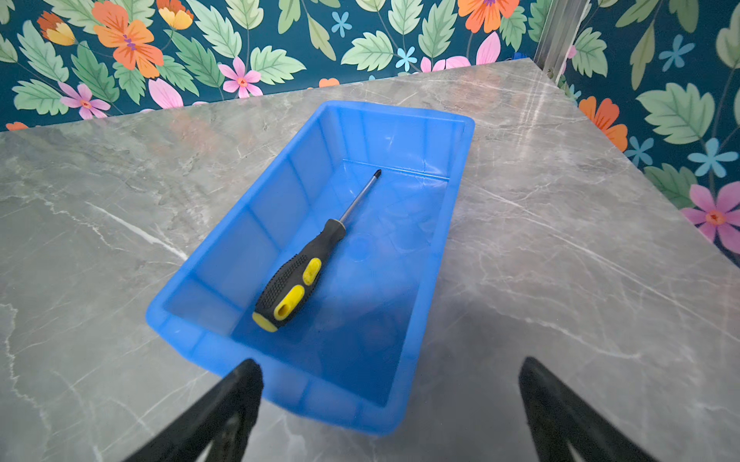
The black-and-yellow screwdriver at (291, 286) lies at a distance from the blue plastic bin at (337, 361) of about 5.3 cm.
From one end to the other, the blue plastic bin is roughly 20.4 cm.
